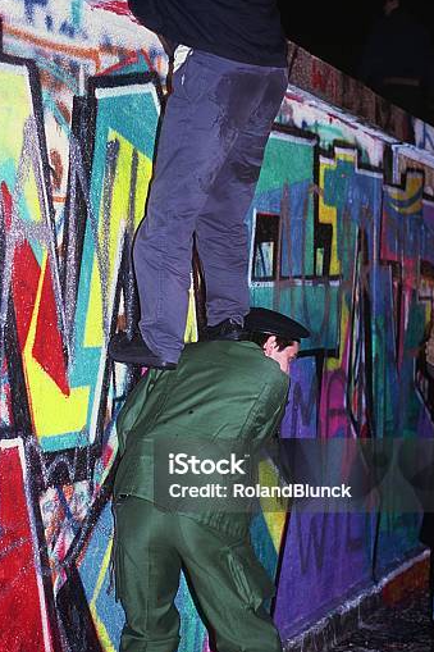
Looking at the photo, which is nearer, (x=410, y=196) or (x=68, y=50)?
(x=68, y=50)

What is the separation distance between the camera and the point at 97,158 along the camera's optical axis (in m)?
3.59

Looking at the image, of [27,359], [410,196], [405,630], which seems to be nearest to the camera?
[27,359]

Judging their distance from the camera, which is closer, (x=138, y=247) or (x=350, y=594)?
(x=138, y=247)

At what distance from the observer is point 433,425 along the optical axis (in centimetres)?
790

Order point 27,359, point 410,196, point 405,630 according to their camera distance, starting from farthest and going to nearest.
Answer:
point 410,196, point 405,630, point 27,359

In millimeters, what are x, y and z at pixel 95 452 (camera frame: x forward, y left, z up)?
(3613, 449, -468)

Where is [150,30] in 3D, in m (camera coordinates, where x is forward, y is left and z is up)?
(3.56, 0.24, 1.07)

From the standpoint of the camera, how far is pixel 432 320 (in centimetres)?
795

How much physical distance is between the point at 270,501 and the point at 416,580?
269cm

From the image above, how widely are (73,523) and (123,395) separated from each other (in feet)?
1.80

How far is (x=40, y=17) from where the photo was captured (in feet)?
10.7

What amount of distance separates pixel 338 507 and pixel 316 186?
1962mm

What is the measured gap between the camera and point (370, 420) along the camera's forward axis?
6.49m

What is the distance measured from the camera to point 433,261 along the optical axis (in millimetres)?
7845

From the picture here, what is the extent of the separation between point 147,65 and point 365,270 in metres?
2.81

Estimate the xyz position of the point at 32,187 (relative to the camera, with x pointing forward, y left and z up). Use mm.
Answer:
(3259, 610, 458)

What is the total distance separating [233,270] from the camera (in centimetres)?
386

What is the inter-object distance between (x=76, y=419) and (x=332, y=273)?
8.61 ft

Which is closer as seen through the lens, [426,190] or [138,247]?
[138,247]

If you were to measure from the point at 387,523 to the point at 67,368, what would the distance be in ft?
12.9

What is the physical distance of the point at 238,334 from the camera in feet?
12.3

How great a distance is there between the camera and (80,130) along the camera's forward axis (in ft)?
11.4
